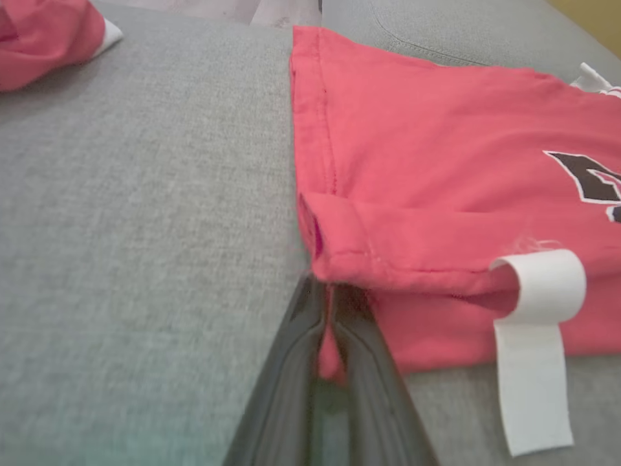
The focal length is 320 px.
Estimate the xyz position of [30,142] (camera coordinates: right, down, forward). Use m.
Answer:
(-0.107, -0.035, 0.124)

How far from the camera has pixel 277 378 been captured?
0.207 feet

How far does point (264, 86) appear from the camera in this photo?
174mm

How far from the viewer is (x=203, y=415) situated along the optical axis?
7.6 centimetres

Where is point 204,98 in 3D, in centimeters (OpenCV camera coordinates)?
(-5.1, -6.5, 15.8)

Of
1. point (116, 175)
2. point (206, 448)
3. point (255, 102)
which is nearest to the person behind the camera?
point (206, 448)

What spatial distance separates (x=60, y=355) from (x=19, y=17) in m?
0.14

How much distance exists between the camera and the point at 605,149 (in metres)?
0.17

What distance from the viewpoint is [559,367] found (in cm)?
8.5

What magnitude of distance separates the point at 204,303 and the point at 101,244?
0.04m

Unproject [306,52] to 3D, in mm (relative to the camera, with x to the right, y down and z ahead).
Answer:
(-3, -118, 211)

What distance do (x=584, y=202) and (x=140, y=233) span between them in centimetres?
18.3

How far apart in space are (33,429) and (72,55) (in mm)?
158

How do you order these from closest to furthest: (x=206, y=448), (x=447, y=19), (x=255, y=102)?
(x=206, y=448), (x=255, y=102), (x=447, y=19)

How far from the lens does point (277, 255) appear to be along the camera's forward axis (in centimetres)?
10.6

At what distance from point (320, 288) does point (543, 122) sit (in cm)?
18.8

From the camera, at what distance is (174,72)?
17.1 centimetres

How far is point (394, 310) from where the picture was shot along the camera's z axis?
0.09m

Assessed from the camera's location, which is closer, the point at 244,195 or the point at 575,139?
the point at 244,195

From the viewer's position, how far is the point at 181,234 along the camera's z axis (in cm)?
10.6

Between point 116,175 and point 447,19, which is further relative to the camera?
point 447,19

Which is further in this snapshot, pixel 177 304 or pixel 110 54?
pixel 110 54
